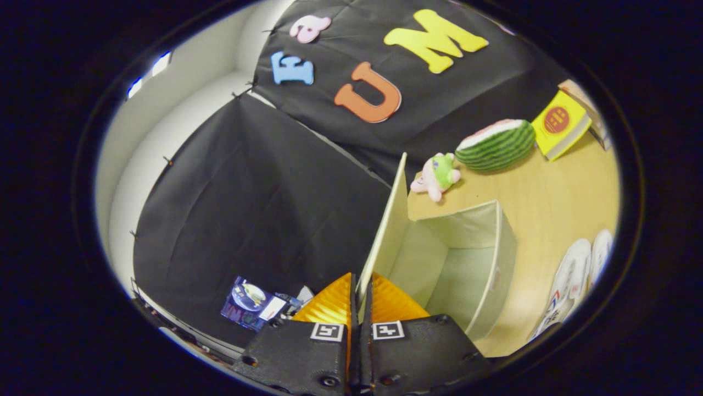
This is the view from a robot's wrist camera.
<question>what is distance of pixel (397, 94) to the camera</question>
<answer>66.4 cm from the camera.</answer>
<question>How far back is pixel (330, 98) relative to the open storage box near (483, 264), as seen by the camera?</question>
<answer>Around 52.2 cm, I think.</answer>
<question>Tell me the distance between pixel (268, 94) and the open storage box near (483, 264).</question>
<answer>It's about 154.0 cm.</answer>
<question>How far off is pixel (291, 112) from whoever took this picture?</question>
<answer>99.8 cm.</answer>
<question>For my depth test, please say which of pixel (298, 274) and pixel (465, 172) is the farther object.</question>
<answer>Pixel (298, 274) is further.</answer>
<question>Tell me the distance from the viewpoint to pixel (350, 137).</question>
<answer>Looks like 100.3 cm.</answer>
